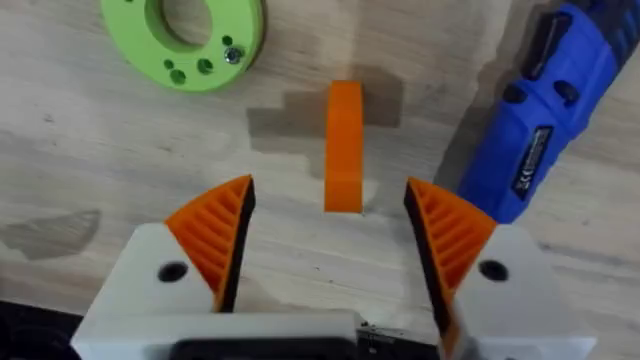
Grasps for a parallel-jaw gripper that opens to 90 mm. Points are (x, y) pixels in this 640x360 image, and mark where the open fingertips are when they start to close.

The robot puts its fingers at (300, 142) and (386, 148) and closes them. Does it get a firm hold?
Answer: Yes

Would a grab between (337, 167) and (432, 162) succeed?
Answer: No

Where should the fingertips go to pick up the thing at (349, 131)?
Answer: [[306, 149], [380, 151]]

